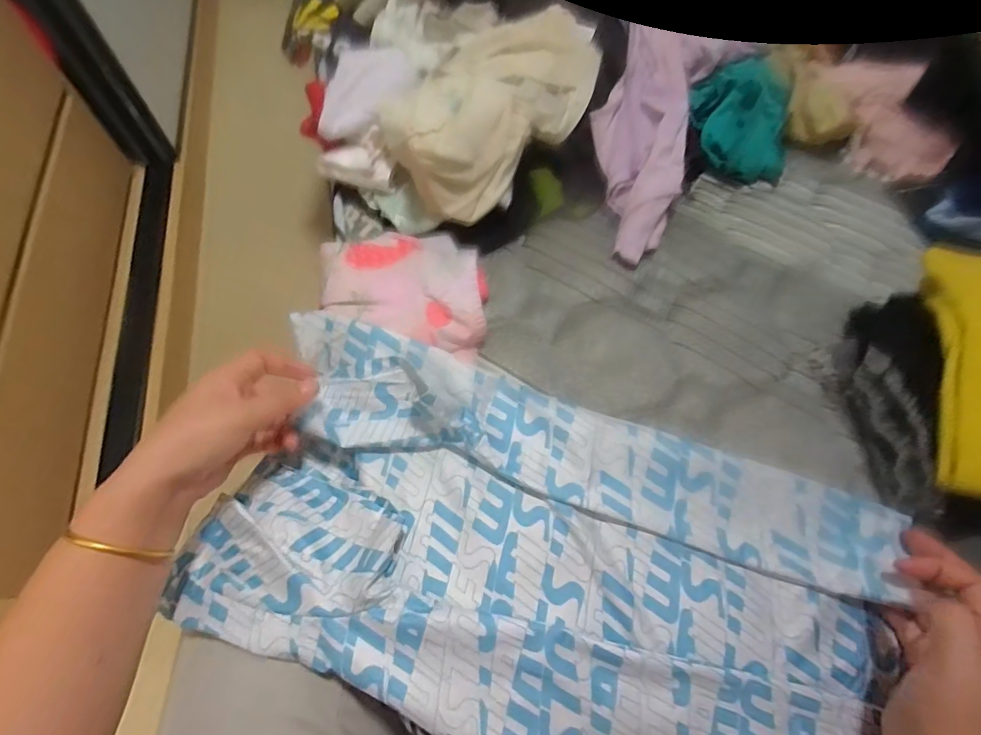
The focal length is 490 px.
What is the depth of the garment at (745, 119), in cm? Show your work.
Opposite edges: (746, 58), (745, 185)
True span ≈ 15.8 cm
Apparent span = √((746 − 745)² + (185 − 58)²) = 127 px
Distance from the camera = focal length × true span ÷ apparent span = 490 × 15.8 ÷ 127 = 61.0 cm
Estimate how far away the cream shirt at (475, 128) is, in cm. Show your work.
Opposite edges: (412, 185), (591, 29)
True span ≈ 25.9 cm
Apparent span = √((591 − 412)² + (185 − 29)²) = 237 px
Distance from the camera = focal length × true span ÷ apparent span = 490 × 25.9 ÷ 237 = 53.5 cm
